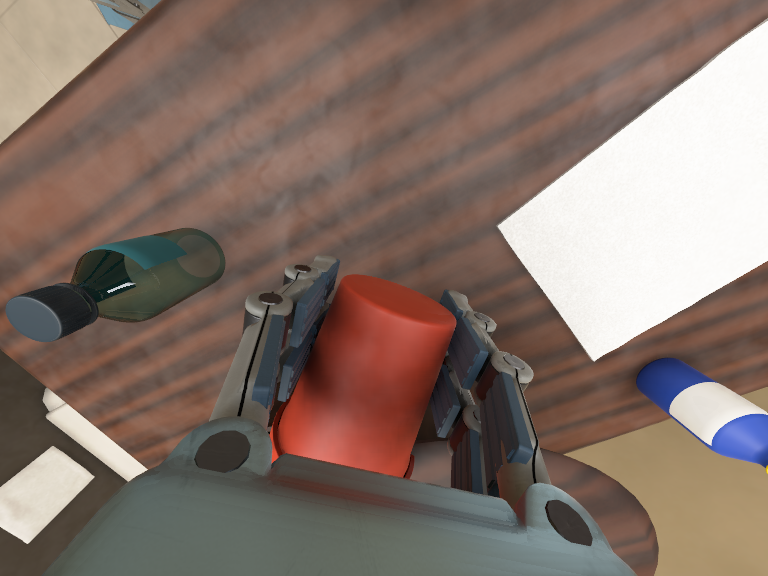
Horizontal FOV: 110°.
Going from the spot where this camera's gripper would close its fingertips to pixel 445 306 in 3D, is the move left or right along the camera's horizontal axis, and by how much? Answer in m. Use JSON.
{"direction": "right", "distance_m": 0.036}

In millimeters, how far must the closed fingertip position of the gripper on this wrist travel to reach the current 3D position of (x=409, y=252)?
166

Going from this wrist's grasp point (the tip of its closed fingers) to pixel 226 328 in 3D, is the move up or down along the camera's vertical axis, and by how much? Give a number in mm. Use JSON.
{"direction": "down", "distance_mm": 30}

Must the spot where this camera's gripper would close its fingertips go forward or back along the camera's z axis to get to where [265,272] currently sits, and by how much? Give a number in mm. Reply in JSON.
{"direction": "forward", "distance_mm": 163}

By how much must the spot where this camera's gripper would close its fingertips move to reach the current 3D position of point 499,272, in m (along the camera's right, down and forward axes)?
(0.132, -0.037, 0.159)

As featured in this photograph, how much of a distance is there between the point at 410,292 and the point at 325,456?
0.278 feet

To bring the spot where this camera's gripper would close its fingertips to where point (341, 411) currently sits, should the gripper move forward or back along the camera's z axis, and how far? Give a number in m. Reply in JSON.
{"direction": "back", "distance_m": 0.037}

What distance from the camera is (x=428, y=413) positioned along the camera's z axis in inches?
8.76

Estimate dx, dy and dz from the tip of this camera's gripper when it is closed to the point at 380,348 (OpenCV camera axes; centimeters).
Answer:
(0.0, 0.3, -4.3)

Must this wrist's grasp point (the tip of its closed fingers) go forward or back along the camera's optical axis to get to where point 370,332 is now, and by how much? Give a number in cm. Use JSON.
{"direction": "back", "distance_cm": 4.2}

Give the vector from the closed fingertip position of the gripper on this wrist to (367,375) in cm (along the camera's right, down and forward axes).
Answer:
(-0.5, 1.4, -4.1)

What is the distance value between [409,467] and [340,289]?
0.327 feet

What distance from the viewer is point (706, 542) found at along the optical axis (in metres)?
0.772

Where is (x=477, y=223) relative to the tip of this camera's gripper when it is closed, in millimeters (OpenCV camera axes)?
(100, -88, 139)

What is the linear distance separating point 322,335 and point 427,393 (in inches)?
2.11

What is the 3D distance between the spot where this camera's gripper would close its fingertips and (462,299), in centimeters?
4.6

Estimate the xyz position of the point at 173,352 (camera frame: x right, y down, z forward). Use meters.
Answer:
(-0.273, 0.084, 0.352)

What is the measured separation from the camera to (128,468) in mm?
1051

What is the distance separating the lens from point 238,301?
324 millimetres

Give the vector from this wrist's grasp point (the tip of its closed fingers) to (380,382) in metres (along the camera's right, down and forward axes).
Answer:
(0.000, 0.017, -0.041)
